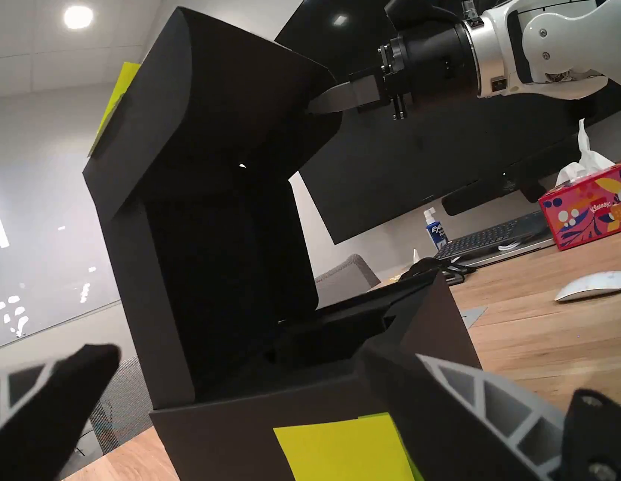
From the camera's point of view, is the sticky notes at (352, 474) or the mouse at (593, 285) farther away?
the mouse
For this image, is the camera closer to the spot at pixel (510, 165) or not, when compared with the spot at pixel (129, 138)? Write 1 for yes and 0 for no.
0
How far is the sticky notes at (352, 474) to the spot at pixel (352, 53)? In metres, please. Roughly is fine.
approx. 1.45 meters
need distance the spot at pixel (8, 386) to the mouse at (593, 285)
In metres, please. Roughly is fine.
approx. 0.63 meters
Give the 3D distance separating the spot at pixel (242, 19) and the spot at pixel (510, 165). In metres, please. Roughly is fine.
approx. 1.54 meters
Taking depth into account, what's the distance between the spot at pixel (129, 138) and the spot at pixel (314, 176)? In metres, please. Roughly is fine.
approx. 1.47 meters
